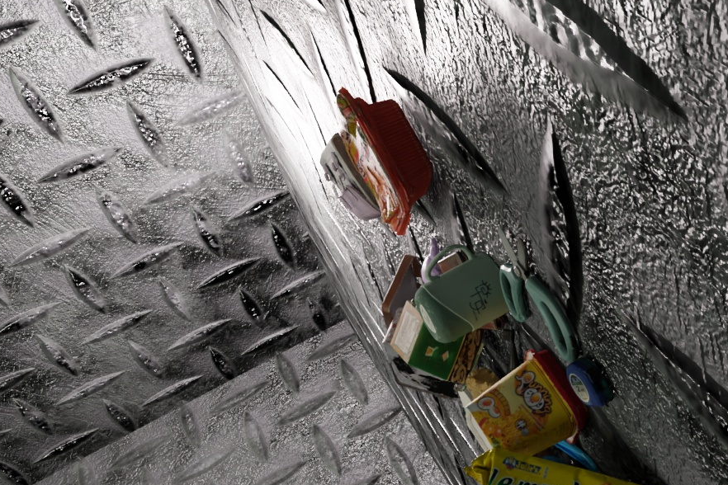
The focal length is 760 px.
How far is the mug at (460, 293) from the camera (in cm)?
96.9
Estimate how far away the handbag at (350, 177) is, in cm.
122.6
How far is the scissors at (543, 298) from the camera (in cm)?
85.2
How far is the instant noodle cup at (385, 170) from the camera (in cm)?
102.7
